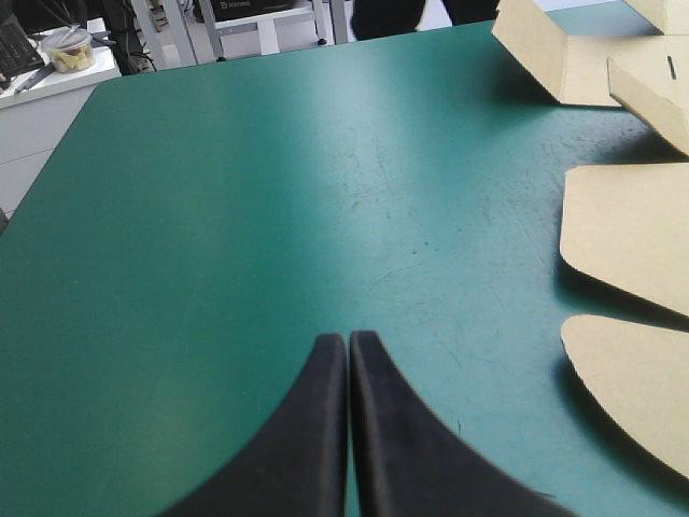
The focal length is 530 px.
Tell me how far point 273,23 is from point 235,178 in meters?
1.974

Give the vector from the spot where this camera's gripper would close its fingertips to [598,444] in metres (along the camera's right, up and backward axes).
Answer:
(0.127, -0.074, -0.148)

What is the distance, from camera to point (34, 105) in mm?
1264

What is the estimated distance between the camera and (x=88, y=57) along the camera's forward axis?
1268 mm

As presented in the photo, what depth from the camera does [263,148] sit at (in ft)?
1.745

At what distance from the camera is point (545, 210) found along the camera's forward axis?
406 mm

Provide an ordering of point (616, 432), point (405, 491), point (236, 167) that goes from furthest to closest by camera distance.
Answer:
point (236, 167) > point (616, 432) > point (405, 491)

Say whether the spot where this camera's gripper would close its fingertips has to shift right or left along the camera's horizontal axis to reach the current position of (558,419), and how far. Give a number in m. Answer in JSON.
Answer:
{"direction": "right", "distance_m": 0.112}

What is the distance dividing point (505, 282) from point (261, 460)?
1.013 feet

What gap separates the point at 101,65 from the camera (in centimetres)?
129.0

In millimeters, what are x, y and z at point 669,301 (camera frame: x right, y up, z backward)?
(199, -42, -326)

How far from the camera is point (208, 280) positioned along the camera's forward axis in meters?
0.395

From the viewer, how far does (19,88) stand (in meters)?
1.236

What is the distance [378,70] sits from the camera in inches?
25.07

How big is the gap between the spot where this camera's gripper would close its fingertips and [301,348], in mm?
221

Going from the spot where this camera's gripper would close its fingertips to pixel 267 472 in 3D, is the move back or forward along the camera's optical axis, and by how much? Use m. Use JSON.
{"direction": "back", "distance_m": 0.052}

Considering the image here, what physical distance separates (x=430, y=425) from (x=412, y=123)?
477mm

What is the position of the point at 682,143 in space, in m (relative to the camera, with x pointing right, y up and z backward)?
(0.275, 0.071, -0.434)

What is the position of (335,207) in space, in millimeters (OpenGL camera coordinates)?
(-4, 21, -443)

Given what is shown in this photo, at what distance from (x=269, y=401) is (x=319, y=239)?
141mm

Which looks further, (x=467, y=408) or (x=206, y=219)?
(x=206, y=219)

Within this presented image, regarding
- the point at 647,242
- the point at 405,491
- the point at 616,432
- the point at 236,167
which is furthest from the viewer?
the point at 236,167

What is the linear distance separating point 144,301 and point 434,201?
0.769ft

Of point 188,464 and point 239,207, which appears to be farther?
point 239,207

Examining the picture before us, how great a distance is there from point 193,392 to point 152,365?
0.126ft

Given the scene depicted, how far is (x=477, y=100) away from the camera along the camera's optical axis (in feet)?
1.802

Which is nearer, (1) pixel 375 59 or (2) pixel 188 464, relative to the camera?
(2) pixel 188 464
